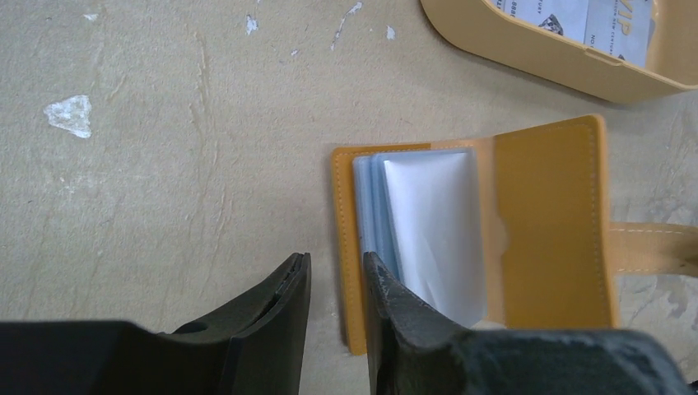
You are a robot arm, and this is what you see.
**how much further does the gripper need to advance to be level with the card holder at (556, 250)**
Close to 0.5cm.

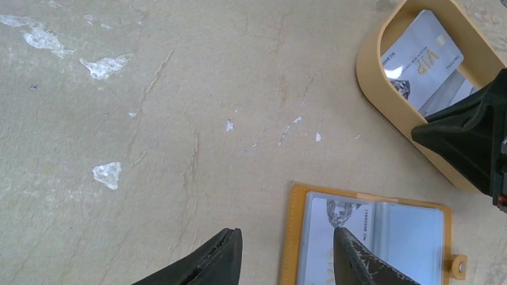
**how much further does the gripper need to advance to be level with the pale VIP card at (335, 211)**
Close to 7.6cm.

